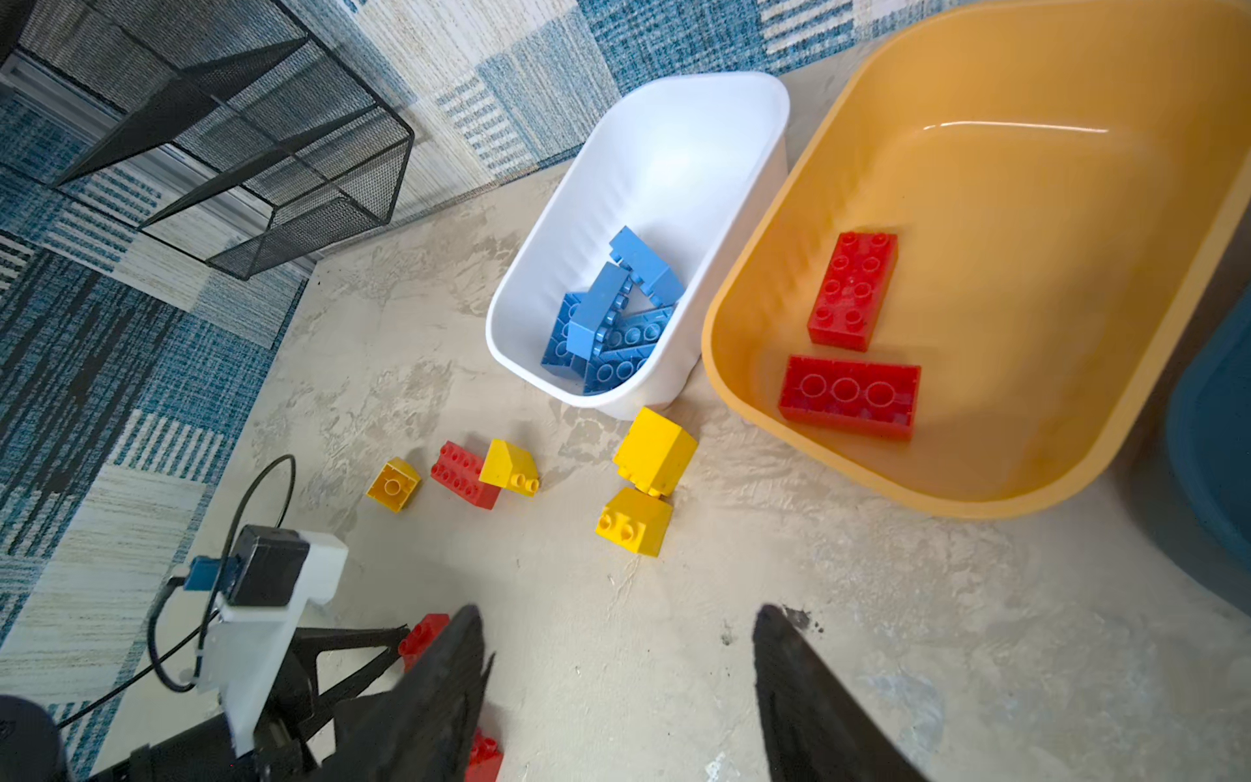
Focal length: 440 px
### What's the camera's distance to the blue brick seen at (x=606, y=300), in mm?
Approximately 309 mm.

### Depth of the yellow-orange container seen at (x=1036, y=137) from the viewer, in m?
Around 0.251 m.

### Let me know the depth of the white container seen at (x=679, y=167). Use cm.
Depth: 38.5 cm.

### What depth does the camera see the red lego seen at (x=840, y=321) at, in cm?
Looks like 25.2 cm.

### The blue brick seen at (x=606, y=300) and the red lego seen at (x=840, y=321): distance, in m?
That's roughly 0.149 m.

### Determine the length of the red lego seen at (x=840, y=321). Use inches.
About 2.6 in.

